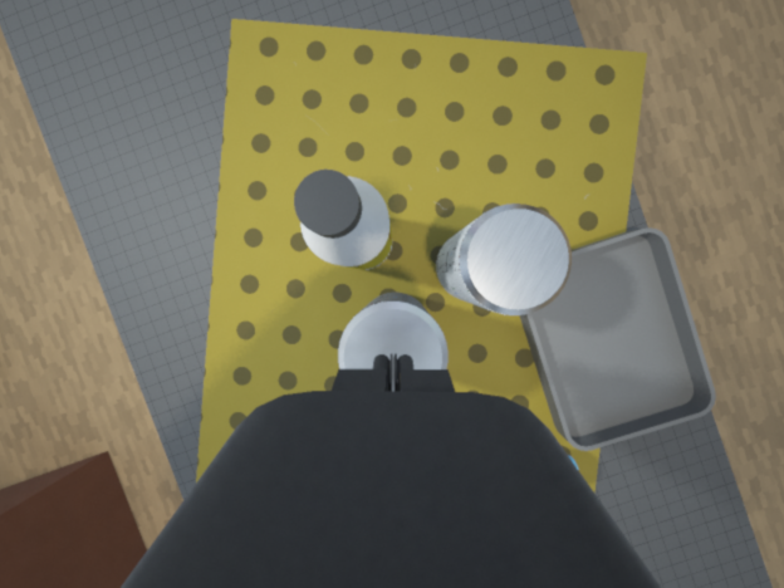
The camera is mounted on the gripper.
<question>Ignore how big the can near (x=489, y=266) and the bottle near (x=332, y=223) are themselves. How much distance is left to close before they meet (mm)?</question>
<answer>45</answer>
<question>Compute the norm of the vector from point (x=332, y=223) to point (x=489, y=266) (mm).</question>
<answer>94</answer>
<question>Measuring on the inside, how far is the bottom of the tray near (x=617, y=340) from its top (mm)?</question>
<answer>17</answer>
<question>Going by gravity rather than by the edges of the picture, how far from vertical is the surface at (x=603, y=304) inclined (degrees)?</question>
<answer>90</answer>
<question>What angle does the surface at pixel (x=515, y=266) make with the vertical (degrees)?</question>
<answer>90</answer>
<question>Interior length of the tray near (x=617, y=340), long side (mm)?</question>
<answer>169</answer>
